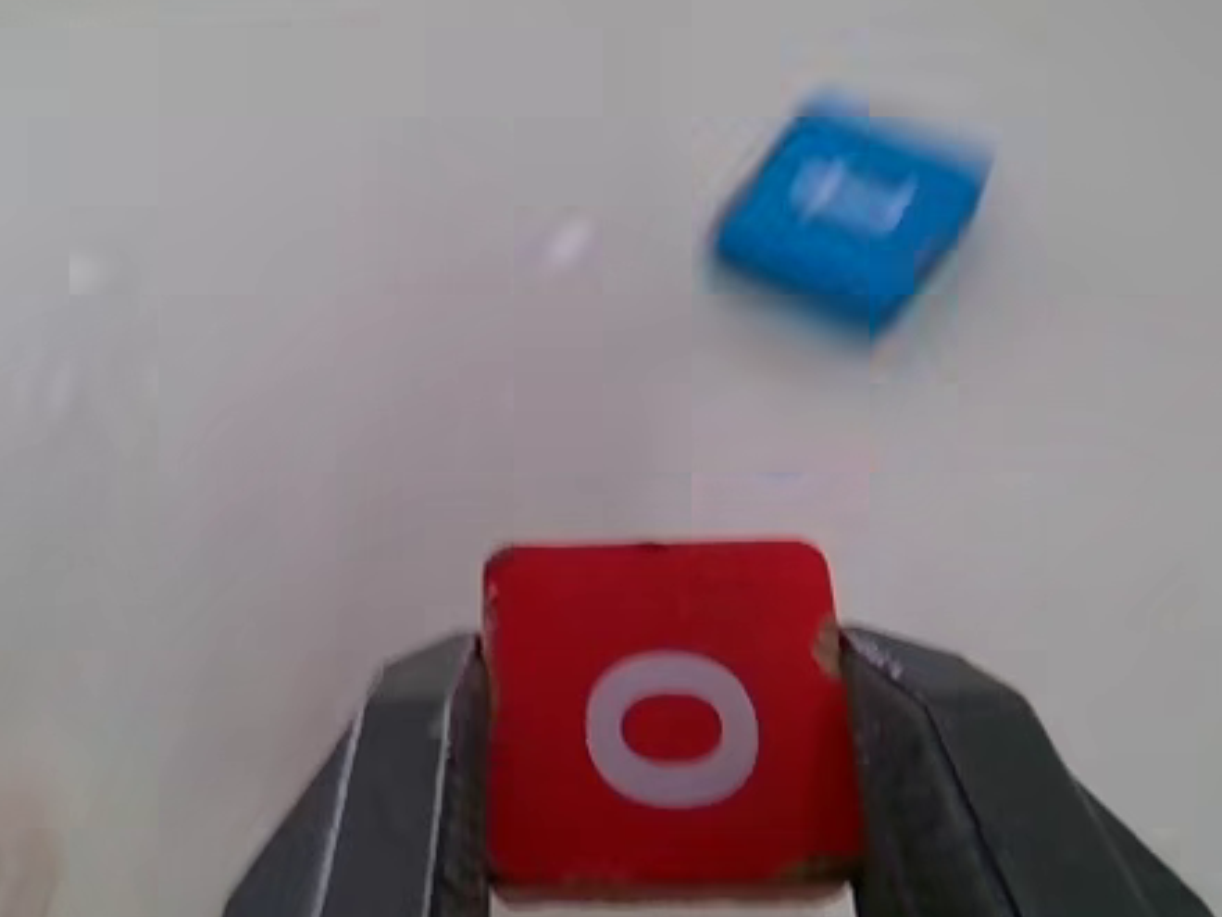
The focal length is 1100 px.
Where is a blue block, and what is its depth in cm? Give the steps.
Location: (856, 201)
Edges: (763, 165), (946, 251)
Span in the image = √((946 - 763)² + (251 - 165)²) = 202 px
True span ≈ 3.1 cm
Depth = focal length × true span / span in the image = 1100 × 3.1 / 202 = 16.9 cm
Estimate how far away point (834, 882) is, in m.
0.09
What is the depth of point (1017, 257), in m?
0.16
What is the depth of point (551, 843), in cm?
9.4
